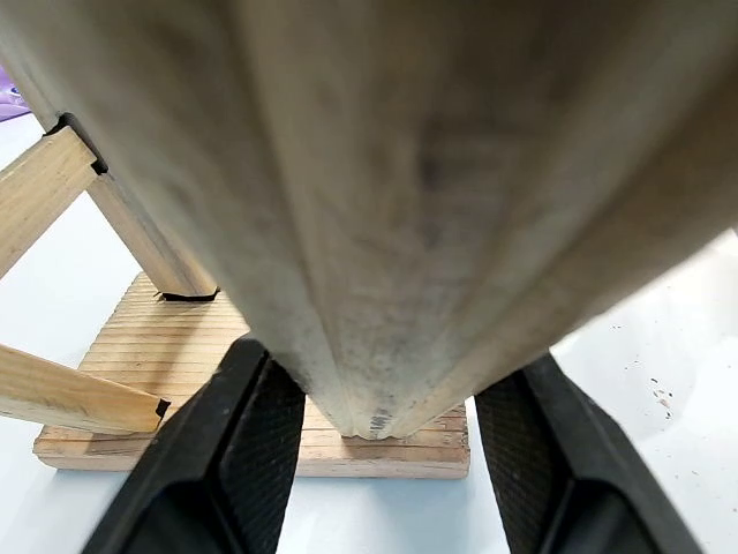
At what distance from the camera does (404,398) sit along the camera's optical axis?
79mm

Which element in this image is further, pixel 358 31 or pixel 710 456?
pixel 710 456

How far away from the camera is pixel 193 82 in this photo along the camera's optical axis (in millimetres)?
31

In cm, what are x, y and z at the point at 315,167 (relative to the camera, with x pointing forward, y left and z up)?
(3.5, 0.6, 1.3)

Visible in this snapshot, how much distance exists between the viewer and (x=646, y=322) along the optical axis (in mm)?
239

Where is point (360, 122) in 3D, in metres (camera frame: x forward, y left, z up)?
(0.033, 0.002, 0.016)

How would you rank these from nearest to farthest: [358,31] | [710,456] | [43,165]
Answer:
[358,31]
[43,165]
[710,456]

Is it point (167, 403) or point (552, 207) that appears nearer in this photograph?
point (552, 207)

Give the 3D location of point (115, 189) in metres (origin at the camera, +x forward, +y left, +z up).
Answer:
(0.175, 0.131, 0.054)

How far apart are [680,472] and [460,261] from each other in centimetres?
22.1

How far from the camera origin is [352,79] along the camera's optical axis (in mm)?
30

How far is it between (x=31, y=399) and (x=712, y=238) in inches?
7.28

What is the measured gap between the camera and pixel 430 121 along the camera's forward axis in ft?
0.11

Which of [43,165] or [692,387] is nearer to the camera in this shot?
[43,165]

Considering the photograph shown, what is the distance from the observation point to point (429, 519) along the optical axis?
0.519 feet

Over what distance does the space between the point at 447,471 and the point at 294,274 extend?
0.467ft

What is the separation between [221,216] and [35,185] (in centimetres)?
14.5

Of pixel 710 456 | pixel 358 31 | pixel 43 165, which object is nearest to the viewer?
pixel 358 31

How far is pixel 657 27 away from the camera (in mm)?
28

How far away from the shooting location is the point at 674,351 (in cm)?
22.5

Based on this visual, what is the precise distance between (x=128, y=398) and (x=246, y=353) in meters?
0.13

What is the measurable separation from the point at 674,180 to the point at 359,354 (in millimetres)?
48

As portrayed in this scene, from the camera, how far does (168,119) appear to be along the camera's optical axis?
0.109 ft
